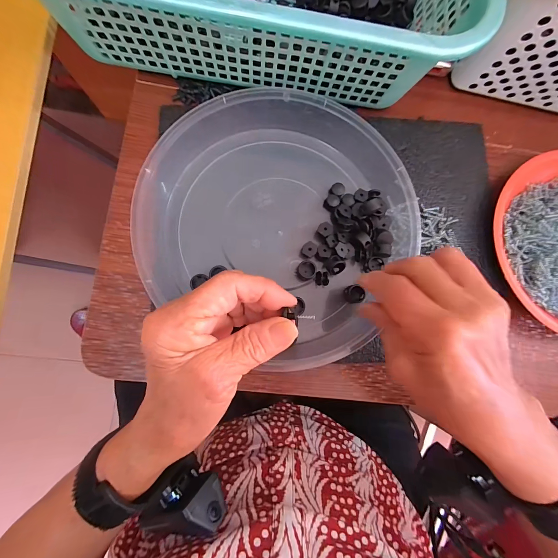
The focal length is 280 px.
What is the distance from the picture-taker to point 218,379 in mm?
145

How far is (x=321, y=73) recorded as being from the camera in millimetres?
249

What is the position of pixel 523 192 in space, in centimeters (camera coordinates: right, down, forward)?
(25.8, -9.1, 29.3)

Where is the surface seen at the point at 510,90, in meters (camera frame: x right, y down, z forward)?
(0.250, -0.203, 0.301)

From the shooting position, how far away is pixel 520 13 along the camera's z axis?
0.762ft

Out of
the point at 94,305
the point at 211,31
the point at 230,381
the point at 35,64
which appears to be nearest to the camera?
the point at 230,381

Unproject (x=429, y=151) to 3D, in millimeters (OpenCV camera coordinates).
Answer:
(160, -135, 296)

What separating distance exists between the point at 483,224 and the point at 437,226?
0.055 metres

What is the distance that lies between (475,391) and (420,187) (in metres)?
0.210

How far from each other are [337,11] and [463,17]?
118 mm

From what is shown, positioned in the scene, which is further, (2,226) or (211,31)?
(2,226)

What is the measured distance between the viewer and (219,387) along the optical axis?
145 mm

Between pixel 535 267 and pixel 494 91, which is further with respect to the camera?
pixel 494 91

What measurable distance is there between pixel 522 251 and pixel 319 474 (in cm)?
28.9

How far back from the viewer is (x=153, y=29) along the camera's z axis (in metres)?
0.220

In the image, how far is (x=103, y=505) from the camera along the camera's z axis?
0.167 meters

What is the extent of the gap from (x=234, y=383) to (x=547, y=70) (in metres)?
0.403

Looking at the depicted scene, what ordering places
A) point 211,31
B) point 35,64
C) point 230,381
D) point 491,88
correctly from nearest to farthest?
1. point 230,381
2. point 211,31
3. point 35,64
4. point 491,88

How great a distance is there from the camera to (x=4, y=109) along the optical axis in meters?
0.257

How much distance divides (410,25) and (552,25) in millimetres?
122

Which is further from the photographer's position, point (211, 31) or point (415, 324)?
point (211, 31)

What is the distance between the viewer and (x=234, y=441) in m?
0.300

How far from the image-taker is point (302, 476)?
0.853 feet
